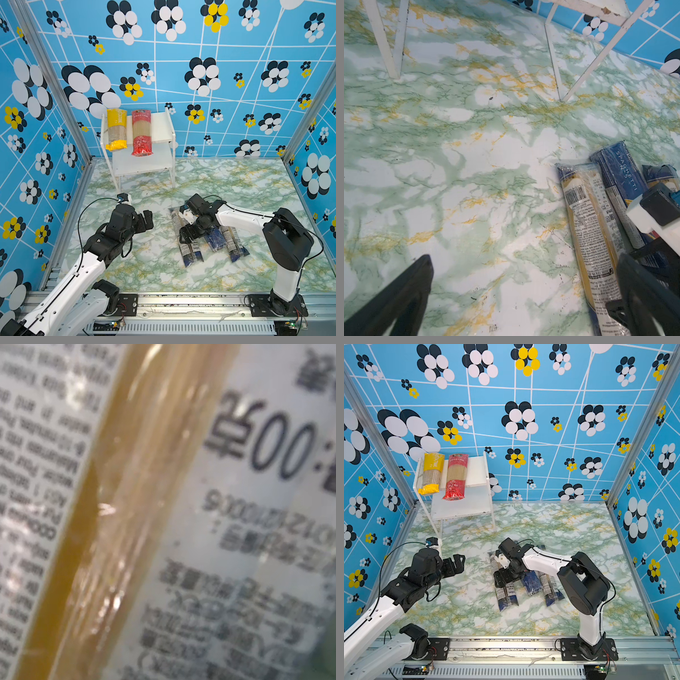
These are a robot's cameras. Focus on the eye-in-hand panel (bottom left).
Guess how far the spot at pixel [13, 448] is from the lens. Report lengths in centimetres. About 6.5 cm.
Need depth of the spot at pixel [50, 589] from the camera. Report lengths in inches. About 2.6 in.
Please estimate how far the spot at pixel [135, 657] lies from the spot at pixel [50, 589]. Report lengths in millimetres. About 17 mm.
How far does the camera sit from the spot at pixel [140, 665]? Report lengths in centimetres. About 7.0 cm.
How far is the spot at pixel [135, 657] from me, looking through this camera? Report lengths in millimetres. About 70 mm.
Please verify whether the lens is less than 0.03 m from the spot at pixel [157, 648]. No.
